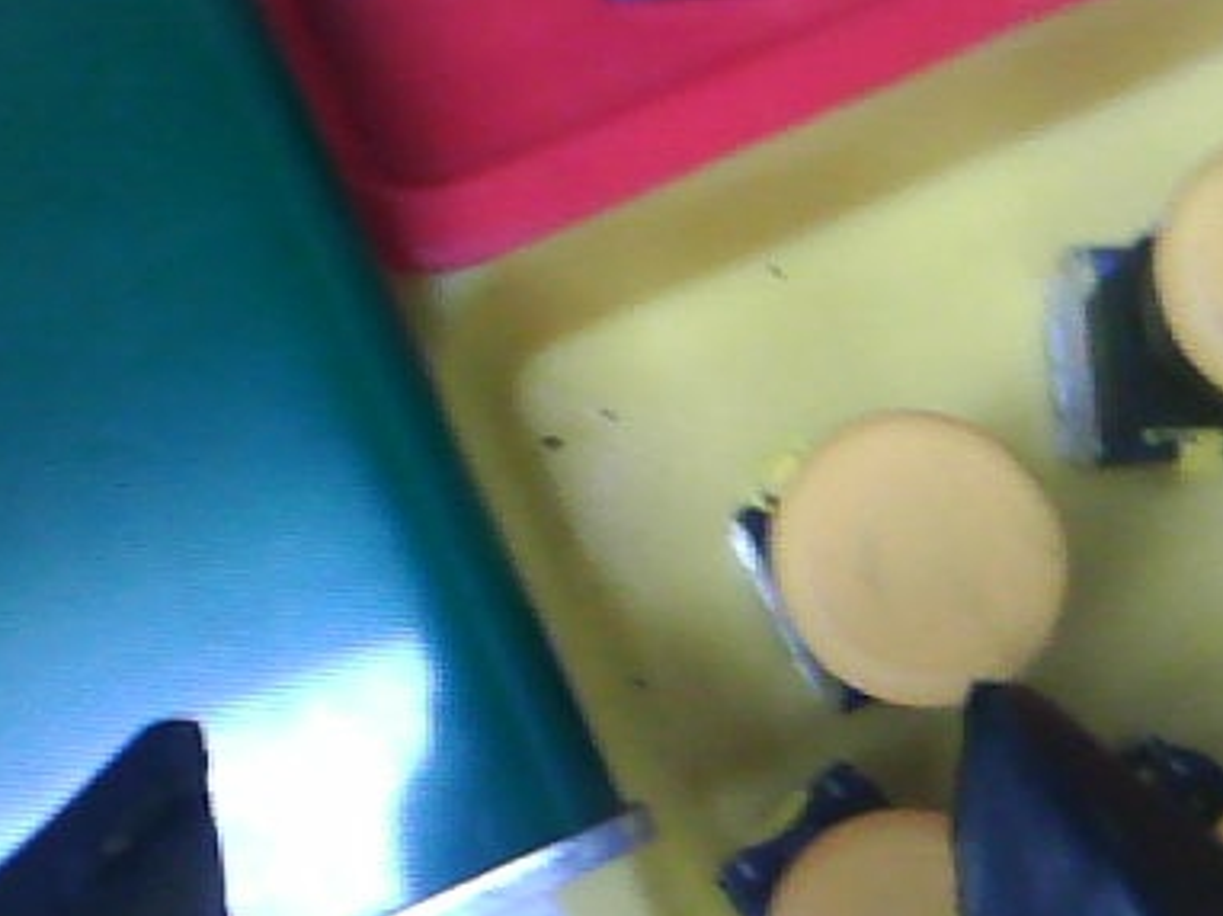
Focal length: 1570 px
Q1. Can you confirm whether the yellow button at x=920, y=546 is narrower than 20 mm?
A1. Nope

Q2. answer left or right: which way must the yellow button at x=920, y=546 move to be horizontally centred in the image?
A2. Left

